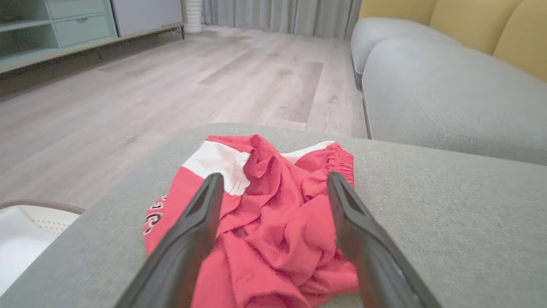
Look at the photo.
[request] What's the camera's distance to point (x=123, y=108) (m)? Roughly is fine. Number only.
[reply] 1.3
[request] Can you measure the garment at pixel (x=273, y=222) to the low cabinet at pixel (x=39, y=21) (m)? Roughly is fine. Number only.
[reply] 1.9
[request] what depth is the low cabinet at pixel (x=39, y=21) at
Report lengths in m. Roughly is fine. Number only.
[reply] 1.3
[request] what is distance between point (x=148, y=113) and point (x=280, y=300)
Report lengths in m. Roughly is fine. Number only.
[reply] 1.3
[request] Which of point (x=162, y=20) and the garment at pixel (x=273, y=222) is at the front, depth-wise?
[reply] garment at pixel (x=273, y=222)
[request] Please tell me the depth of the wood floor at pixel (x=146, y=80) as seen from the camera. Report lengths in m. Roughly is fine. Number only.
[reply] 1.6
